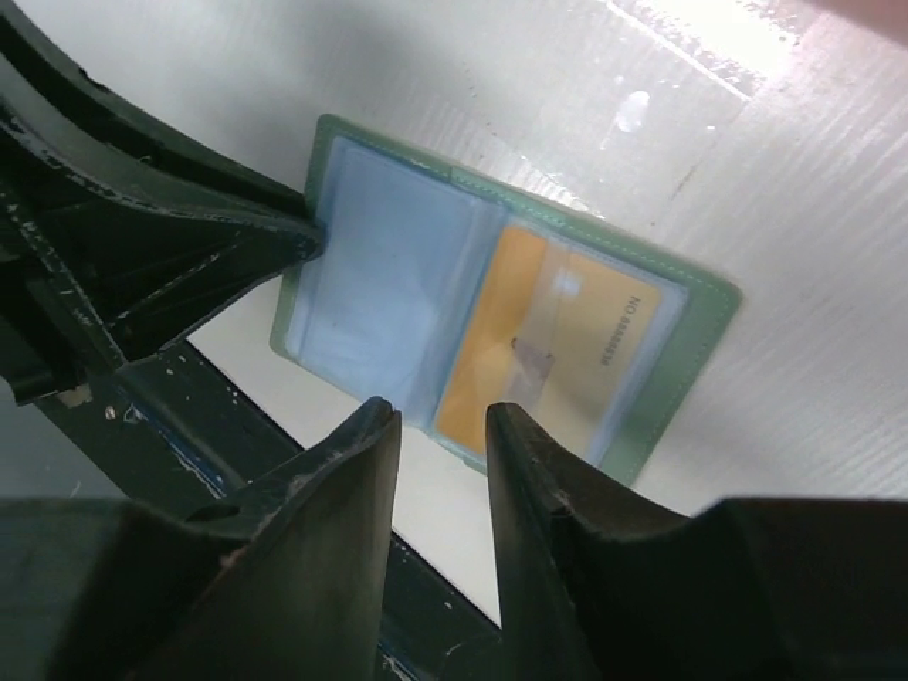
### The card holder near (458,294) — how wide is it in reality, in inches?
5.6 inches

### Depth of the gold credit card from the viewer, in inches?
7.4 inches

